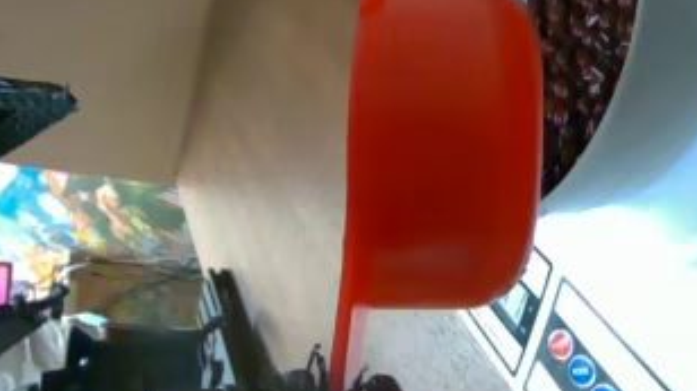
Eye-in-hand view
From the lens, point (293, 68) is about 25 inches away.
Looking through the camera, point (465, 389) is about 14 inches away.
The camera's distance to point (379, 71) comes out to 4 inches.
Point (89, 66) has a depth from the camera of 39 inches.
The depth of point (26, 233) is 104 inches.
Point (227, 385) sits 24 inches from the camera.
Between point (293, 68) and point (26, 233), the distance is 90 inches.
Along the camera's viewing axis, point (123, 224) is 110 inches out.
